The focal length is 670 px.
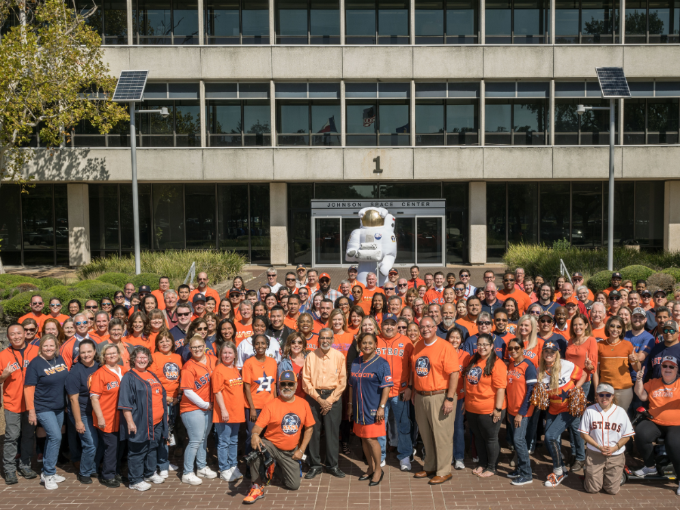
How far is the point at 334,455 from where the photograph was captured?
749 cm

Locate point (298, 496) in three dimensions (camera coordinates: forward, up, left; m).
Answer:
(6.93, -2.48, 0.43)

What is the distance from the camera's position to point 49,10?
21891mm

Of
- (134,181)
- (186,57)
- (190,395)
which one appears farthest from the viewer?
(186,57)

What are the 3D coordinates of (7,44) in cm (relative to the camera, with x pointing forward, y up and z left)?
(1938, 593, 934)

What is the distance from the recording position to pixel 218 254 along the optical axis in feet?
73.5

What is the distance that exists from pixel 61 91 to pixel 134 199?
468 cm

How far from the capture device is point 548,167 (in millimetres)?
25651

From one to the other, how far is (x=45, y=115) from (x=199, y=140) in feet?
21.9

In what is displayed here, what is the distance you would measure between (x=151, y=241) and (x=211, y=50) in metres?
8.05

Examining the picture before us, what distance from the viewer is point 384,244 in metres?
13.9

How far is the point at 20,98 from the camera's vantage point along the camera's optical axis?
2005 centimetres

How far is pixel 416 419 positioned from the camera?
7.41 metres

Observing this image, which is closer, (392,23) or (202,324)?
(202,324)

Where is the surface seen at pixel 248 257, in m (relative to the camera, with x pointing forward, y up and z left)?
(27.67, -0.11, 3.74)

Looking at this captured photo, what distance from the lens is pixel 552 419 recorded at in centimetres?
721

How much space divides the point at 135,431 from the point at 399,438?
9.40ft

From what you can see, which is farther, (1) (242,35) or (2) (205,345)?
(1) (242,35)

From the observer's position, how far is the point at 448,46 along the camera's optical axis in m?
25.4

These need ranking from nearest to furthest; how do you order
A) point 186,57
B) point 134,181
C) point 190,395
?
1. point 190,395
2. point 134,181
3. point 186,57

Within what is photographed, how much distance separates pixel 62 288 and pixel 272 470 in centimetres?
924

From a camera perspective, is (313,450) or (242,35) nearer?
(313,450)

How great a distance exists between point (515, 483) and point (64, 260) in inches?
993
